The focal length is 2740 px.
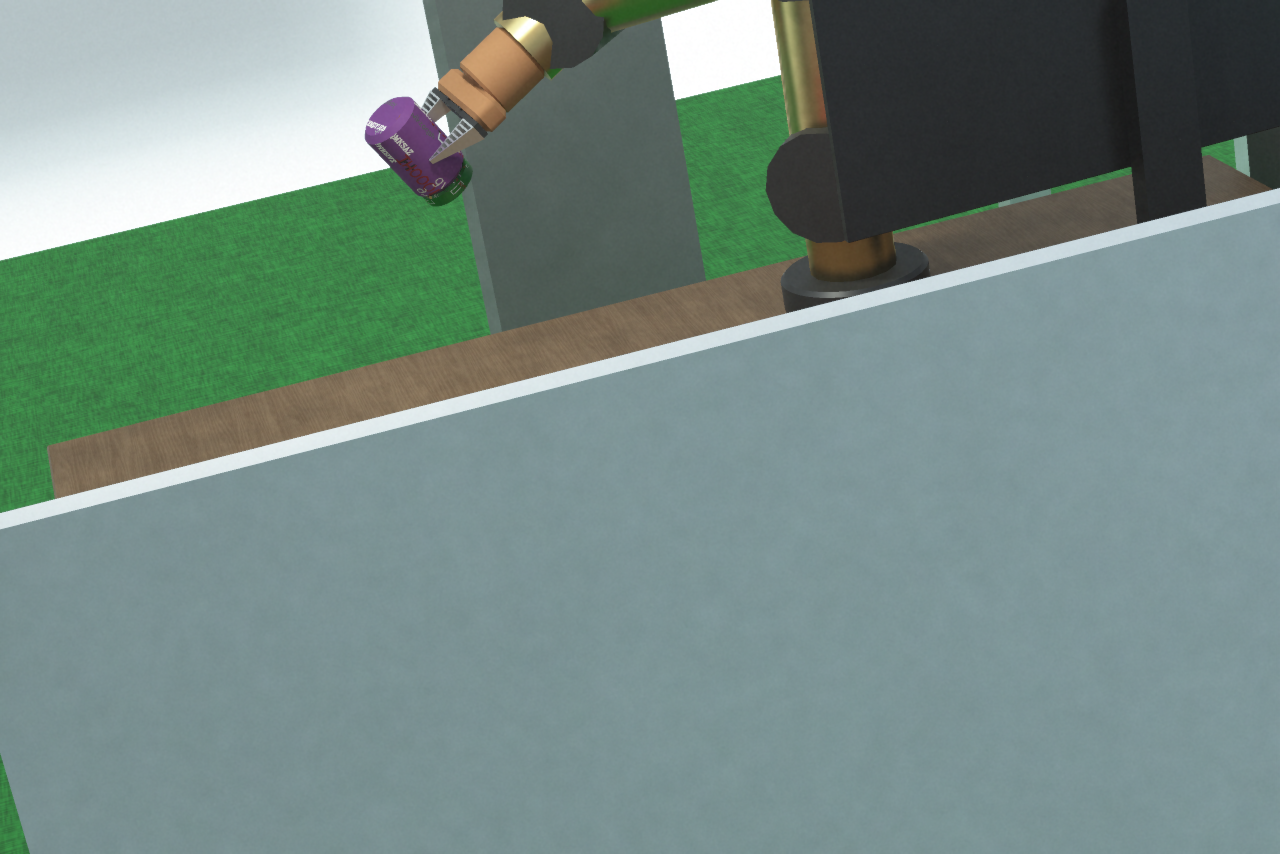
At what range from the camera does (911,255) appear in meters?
2.52

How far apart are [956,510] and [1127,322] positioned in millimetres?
125

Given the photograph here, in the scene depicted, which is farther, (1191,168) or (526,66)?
(526,66)

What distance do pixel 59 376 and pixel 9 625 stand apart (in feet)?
14.09

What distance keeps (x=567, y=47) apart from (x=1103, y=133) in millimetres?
539

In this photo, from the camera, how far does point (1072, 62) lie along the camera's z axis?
2.31m

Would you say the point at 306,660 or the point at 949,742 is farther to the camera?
the point at 949,742

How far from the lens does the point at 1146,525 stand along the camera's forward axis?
1.39 m

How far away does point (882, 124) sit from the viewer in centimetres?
228.0

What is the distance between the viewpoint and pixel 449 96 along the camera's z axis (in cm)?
263.9

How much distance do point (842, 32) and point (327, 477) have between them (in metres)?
1.08

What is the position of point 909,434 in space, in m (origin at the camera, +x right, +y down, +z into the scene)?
(0.132, 0.004, 1.337)

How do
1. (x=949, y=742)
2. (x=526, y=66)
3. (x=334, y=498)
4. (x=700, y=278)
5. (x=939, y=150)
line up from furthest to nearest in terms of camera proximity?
1. (x=700, y=278)
2. (x=526, y=66)
3. (x=939, y=150)
4. (x=949, y=742)
5. (x=334, y=498)

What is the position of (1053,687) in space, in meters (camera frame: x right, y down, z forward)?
(0.212, 0.134, 1.406)

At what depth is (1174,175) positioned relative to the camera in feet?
7.71

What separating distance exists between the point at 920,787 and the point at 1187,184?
1.08 metres

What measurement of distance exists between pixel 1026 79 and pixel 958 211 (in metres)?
0.12

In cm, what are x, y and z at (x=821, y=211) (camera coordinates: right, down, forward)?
(16.2, -19.3, 244.8)

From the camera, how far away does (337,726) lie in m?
1.31

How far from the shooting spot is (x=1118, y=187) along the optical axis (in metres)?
2.71

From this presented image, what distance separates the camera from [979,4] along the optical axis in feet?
7.45

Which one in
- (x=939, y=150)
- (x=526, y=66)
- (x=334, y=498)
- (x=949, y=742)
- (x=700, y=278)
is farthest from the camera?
(x=700, y=278)
